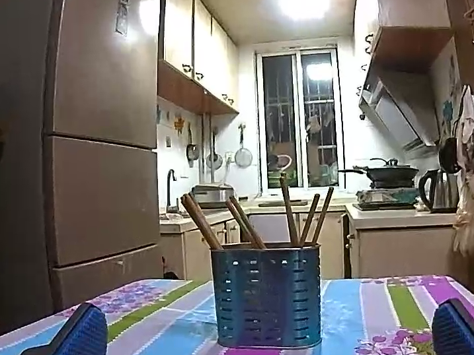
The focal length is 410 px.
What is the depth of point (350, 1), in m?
2.83
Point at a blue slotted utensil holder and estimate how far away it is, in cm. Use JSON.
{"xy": [267, 293], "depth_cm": 52.2}
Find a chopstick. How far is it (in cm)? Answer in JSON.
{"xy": [201, 222], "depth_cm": 54.3}
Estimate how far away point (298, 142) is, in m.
3.78
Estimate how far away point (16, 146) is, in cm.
98.1
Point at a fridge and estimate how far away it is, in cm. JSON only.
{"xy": [57, 28], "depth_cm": 94.6}
